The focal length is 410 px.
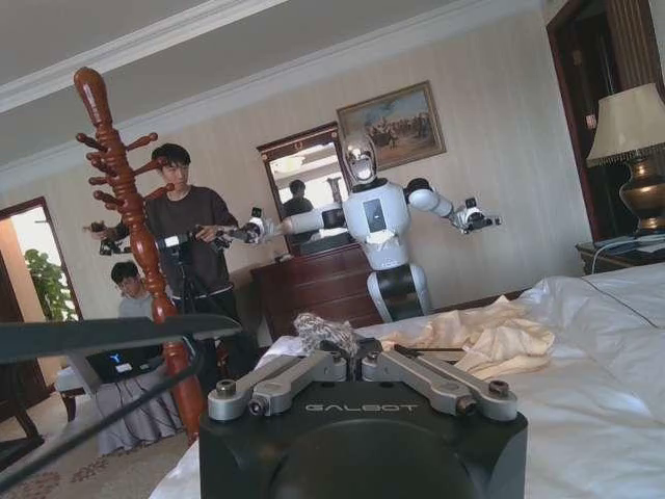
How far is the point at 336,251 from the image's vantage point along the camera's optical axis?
3.243 m

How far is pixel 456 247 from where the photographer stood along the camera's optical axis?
353.7 centimetres

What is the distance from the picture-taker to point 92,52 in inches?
108.41

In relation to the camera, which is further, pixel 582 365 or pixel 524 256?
pixel 524 256

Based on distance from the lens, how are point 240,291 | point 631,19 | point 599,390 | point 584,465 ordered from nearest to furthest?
point 584,465, point 599,390, point 631,19, point 240,291

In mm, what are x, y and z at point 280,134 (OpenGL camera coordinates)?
(-429, 1061, -3651)

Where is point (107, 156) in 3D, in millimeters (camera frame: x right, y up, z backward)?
(-720, 315, -1322)

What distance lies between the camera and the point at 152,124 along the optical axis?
12.653ft

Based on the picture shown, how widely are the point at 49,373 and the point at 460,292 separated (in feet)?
15.134

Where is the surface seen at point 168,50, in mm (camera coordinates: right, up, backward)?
(-1089, 1388, -2767)

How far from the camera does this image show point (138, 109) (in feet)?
11.921

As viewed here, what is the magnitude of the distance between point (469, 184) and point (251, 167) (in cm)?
191.9

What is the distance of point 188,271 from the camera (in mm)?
2268

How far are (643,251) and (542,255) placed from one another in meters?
1.640

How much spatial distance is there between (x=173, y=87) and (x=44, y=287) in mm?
2840

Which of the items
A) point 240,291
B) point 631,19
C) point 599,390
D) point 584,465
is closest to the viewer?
point 584,465

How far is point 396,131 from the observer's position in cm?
348.3

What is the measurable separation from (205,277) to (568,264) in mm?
2902

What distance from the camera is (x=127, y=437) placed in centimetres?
264.4

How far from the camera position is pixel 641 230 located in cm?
210.0

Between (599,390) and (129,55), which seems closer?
(599,390)

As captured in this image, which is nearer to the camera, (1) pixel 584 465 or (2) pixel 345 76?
(1) pixel 584 465

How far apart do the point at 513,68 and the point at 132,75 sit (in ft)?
9.718
